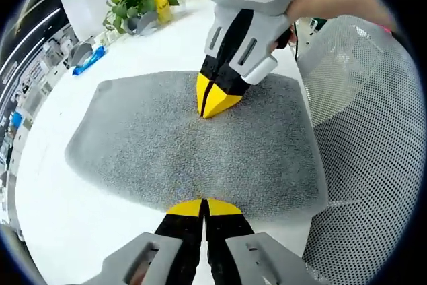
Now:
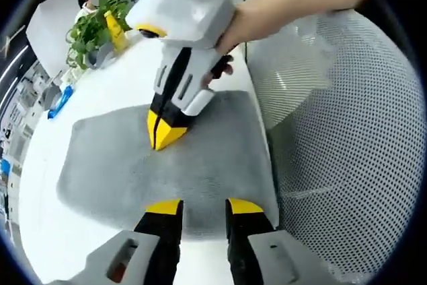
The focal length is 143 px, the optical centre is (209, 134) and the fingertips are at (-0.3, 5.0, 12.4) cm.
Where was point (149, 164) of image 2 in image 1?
[193, 131]
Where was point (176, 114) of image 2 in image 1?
[234, 81]
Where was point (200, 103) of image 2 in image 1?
[263, 72]
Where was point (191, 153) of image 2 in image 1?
[244, 127]
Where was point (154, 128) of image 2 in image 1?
[204, 93]
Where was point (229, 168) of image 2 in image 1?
[282, 152]
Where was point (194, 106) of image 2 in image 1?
[257, 73]
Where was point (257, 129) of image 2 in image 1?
[307, 119]
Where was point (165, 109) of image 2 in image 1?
[220, 74]
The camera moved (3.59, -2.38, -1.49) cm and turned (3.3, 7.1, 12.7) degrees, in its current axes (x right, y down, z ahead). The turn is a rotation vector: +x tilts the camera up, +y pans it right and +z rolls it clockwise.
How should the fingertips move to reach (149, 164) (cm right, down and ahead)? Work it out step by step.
In image 1: (193, 131)
Lens distortion: too large to triangulate
Estimated depth ≈ 16.7 cm
Right of the camera ≈ -7.6 cm
Down from the camera ≈ 3.7 cm
From the fingertips = (right, down, depth) - fingertips = (-7.6, 3.7, 16.7) - (-0.3, 5.0, 12.4) = (-7.3, -1.3, 4.3) cm
Would closing now pinch that exact spot? no
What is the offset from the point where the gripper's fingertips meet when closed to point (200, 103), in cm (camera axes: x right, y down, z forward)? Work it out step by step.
In image 1: (263, 72)
Lens distortion: too large to triangulate
Estimated depth ≈ 13.1 cm
Right of the camera = (x - centre x) × depth / focal length = (200 - 209) × 13.1 / 143 = -0.8 cm
Down from the camera = (y - centre y) × depth / focal length = (103 - 134) × 13.1 / 143 = -2.8 cm
From the fingertips = (right, down, depth) - fingertips = (-0.8, -2.8, 13.1) - (-0.3, 5.0, 12.4) = (-0.5, -7.8, 0.7) cm
Would closing now pinch that exact spot? no
